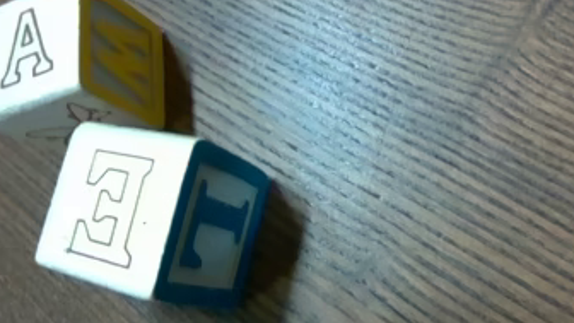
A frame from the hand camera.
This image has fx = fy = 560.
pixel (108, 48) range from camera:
12.9 cm
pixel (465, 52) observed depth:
11.5 cm
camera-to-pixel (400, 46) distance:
12.1 cm
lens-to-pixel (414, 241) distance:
10.9 cm
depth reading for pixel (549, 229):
9.9 cm
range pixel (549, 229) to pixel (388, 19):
5.7 cm
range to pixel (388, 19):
12.4 cm
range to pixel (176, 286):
10.2 cm
